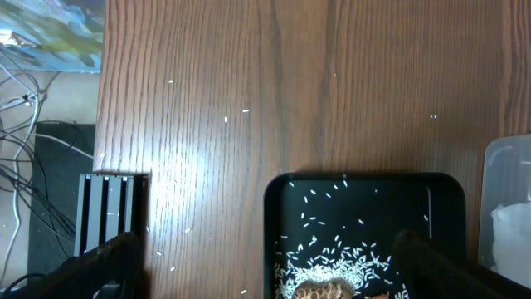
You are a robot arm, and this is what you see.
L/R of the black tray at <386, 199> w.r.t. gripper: right
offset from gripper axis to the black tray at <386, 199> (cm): right: 13, down: 10
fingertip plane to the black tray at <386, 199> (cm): 16
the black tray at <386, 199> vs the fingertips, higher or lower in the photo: higher
